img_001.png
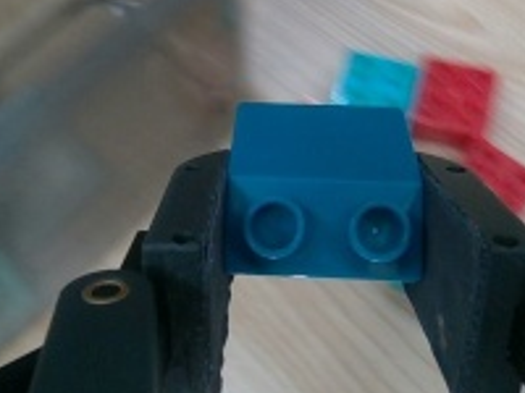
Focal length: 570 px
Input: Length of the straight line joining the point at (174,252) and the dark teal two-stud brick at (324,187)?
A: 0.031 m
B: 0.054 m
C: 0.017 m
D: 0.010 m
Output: A
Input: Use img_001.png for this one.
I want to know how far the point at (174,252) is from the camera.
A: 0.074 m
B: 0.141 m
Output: A
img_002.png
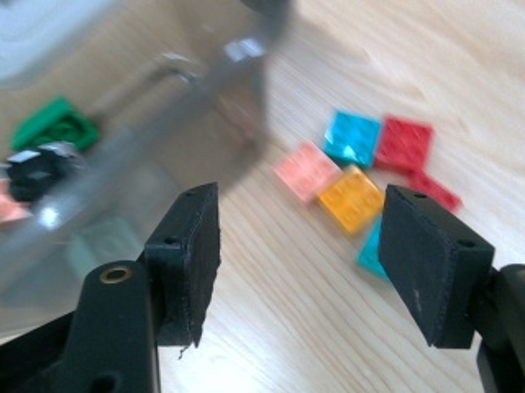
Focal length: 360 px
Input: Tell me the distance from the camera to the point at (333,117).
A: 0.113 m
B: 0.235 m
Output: B
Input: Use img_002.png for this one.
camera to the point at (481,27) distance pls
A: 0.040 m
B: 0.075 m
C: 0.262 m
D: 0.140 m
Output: C
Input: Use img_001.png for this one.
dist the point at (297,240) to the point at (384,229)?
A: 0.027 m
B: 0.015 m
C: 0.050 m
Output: B
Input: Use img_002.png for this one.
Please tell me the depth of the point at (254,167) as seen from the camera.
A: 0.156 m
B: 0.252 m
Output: B
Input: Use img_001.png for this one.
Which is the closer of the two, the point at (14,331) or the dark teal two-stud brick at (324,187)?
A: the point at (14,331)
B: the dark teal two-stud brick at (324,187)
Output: B
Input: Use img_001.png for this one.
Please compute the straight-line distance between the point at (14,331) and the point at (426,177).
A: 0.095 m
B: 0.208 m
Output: B
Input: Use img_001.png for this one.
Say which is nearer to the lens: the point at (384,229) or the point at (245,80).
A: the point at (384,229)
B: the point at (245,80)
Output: A
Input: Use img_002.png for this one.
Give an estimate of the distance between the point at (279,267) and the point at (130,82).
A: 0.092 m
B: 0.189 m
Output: B
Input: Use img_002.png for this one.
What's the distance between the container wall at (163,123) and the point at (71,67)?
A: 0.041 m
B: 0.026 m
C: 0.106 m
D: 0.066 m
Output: C
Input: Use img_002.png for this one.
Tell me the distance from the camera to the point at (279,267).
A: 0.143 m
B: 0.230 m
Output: B
